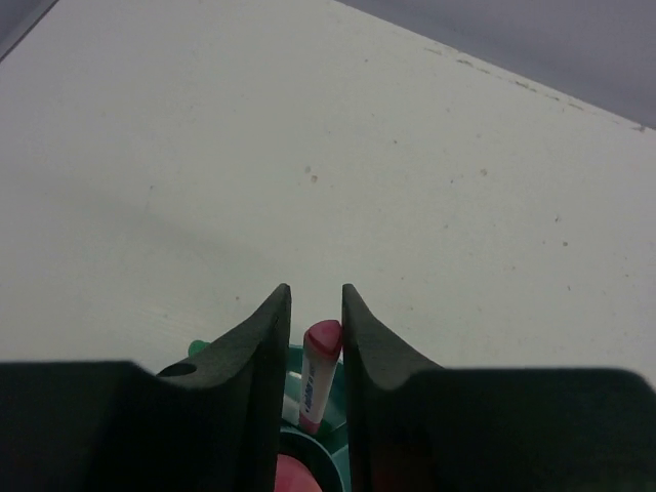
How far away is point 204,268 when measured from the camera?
0.328 m

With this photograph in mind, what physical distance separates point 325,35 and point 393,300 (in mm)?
313

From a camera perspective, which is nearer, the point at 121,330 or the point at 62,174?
the point at 121,330

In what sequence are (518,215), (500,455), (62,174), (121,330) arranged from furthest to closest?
(518,215) > (62,174) > (121,330) > (500,455)

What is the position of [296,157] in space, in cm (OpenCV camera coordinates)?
(-3.6, -8.8, 38.3)

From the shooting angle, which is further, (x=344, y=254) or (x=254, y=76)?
(x=254, y=76)

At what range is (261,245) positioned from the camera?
34.4cm

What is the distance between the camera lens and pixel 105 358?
0.291 meters

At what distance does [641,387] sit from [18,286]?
37.4 cm

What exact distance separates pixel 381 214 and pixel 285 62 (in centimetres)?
20.1

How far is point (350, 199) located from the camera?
376 millimetres

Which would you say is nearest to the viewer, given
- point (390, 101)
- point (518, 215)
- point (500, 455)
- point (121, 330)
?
point (500, 455)

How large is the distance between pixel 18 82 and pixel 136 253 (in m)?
0.206

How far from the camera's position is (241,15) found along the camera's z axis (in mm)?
440

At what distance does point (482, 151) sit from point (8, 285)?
444 mm

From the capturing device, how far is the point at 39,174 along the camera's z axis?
333 millimetres

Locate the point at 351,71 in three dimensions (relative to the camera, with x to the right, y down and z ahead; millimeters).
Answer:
(18, -195, 437)

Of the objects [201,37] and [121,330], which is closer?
[121,330]

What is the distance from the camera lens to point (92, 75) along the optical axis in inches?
14.90

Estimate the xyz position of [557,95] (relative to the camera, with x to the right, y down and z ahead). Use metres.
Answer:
(0.272, -0.187, 0.482)

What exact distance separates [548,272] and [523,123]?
18.0cm

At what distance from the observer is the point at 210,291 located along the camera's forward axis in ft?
1.056

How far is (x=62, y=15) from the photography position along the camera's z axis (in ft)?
1.305
